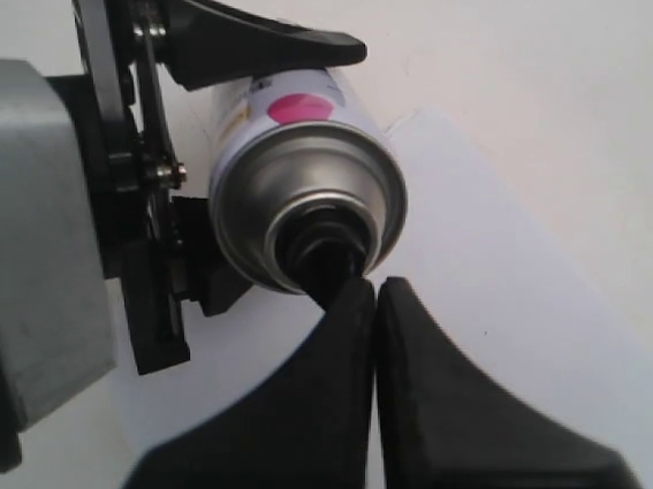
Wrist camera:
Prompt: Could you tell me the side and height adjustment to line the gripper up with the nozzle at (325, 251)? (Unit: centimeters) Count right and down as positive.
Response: [-1.2, -1.0]

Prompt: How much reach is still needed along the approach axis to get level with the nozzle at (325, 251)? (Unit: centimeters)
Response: 2.7

